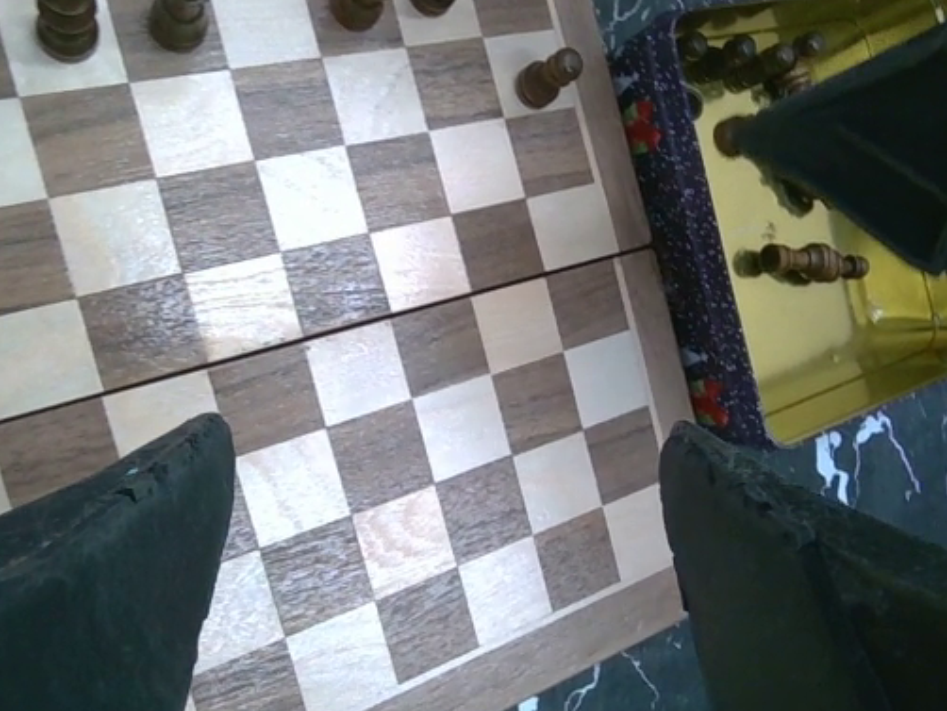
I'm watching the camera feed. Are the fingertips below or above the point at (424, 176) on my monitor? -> below
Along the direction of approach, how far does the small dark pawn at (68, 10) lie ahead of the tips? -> 11.7 cm
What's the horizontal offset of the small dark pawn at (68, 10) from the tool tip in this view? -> 9.8 cm left
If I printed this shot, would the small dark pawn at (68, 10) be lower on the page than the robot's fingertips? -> no
